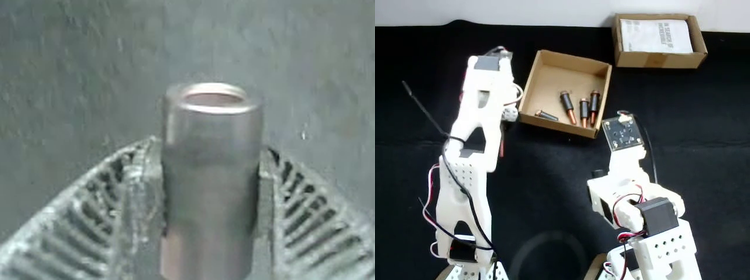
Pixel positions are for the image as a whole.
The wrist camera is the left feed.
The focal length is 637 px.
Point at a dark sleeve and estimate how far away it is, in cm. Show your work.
Pixel: (210, 184)
Endpoints: (163, 186), (257, 187)
Span in the image = √((257 − 163)² + (187 − 186)²) = 94 px
Real span ≈ 1.8 cm
Distance = focal length × real span ÷ span in the image = 637 × 1.8 ÷ 94 = 12.2 cm
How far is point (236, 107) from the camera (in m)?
0.118
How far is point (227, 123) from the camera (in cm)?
11.7
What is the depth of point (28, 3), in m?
0.243
